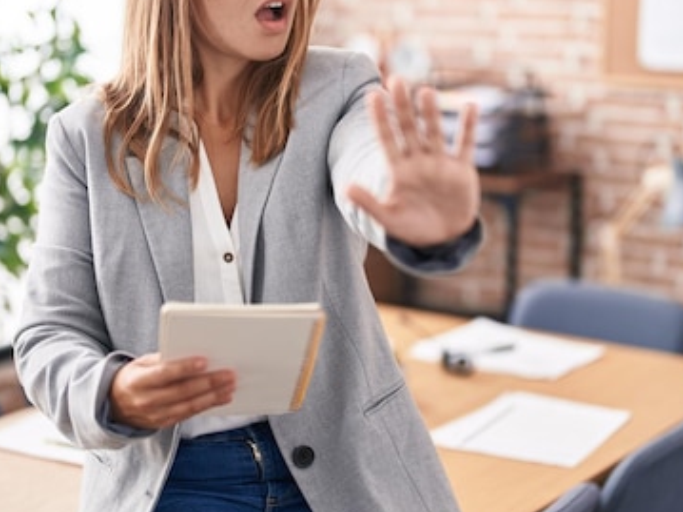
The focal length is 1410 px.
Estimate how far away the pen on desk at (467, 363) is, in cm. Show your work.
Endpoints: (441, 355), (513, 349)
Actual size ≈ 17.2 cm
Apparent size = √((513 − 441)² + (355 − 349)²) = 72 px
Depth = focal length × actual size / apparent size = 1410 × 17.2 / 72 = 336.8 cm
